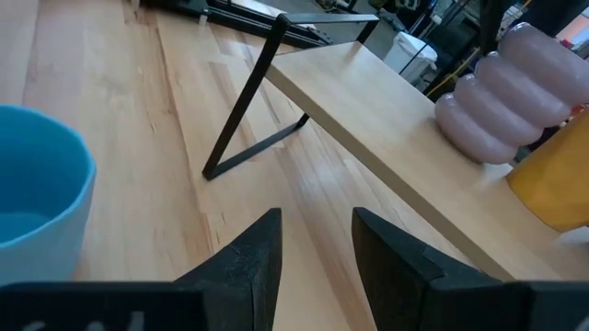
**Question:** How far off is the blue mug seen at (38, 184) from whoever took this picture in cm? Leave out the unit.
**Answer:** 19.5

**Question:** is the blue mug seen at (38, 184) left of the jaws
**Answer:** yes

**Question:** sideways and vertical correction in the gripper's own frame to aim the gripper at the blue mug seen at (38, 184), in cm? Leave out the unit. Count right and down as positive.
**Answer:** -17.8, 2.3

